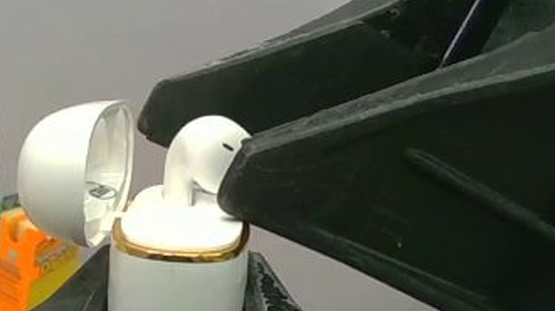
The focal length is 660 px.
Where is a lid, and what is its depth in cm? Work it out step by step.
Position in the image: (74, 172)
Endpoints: (69, 241), (79, 107)
Span in the image = sqrt((79 - 69)^2 + (241 - 107)^2) = 134 px
Actual span ≈ 2.6 cm
Depth = focal length * actual span / span in the image = 660 * 2.6 / 134 = 12.8 cm
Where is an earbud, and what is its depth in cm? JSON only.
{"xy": [204, 147], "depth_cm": 12.8}
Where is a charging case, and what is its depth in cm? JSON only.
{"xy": [179, 256], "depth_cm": 10.3}
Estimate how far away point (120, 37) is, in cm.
77.2
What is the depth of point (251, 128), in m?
0.16
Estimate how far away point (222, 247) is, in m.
0.11
